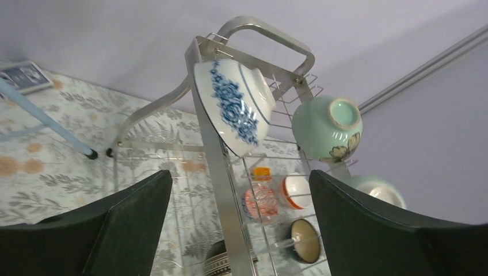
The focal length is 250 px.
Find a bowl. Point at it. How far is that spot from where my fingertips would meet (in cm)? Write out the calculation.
Where the fingertips would meet: at (241, 171), depth ≈ 14.9 cm
Bowl: at (234, 92), depth ≈ 23.2 cm
Ahead = object depth - fingertip depth = 23.2 - 14.9 = 8.3 cm
Right of the fingertips ≈ -0.8 cm
Down from the fingertips ≈ -6.4 cm
Distance = √(ahead² + right² + down²) = √(8.3² + (-0.8)² + (-6.4)²) = 10.5 cm
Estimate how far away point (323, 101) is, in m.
0.380
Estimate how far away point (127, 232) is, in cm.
9.1
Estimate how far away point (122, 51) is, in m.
0.547
